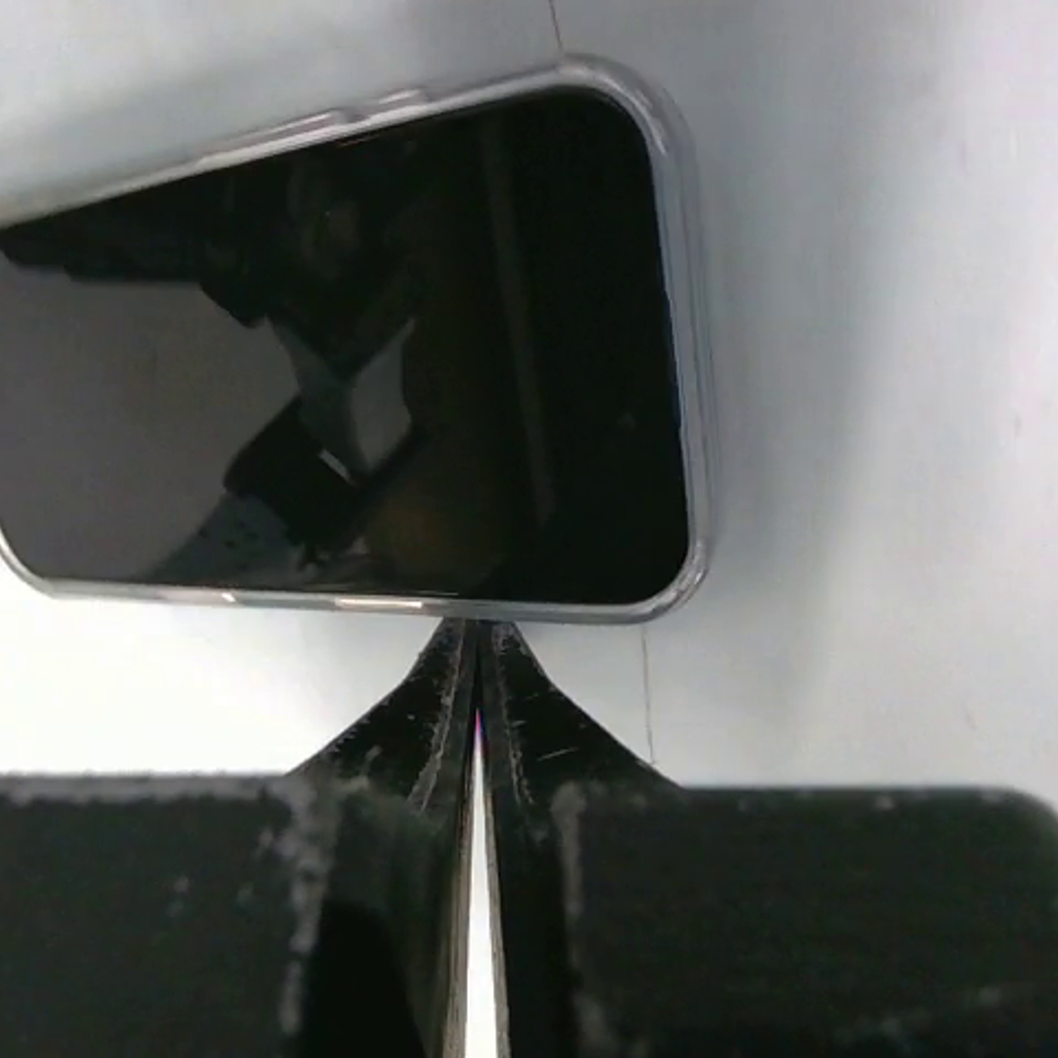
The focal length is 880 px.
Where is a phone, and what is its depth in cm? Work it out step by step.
Pixel: (371, 369)
Opposite edges: (272, 151), (367, 607)
Span in pixels = sqrt((367 - 272)**2 + (607 - 151)**2) = 466 px
Physical span ~ 7.8 cm
Depth = focal length * physical span / span in pixels = 880 * 7.8 / 466 = 14.7 cm
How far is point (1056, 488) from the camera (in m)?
0.117
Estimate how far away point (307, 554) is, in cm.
16.4
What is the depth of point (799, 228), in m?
0.117
